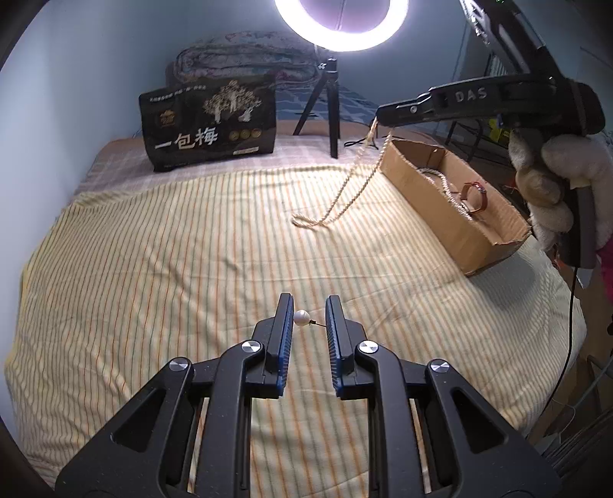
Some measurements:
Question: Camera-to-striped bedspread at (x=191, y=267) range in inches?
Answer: 8.9

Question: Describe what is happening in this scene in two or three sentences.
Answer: Two grippers are working over a bed-like surface covered with a striped cloth. The nearer gripper has a small pearl stud between its jaws, while the other, held by a gloved hand, has a beaded strand hanging from its tip. A brown open box with jewelry in it, a black packet and a lit ring light on a tripod are also in view.

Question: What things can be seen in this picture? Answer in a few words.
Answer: Two grippers, pearl stud, beaded strand, open box, black packet, ring light, striped cloth, gloved hand

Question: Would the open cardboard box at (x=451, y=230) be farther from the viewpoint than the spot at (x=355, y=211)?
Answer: No

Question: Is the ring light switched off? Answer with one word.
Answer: No

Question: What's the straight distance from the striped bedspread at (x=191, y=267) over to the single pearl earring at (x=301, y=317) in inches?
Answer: 6.2

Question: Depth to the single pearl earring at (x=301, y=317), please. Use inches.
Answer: 4.8

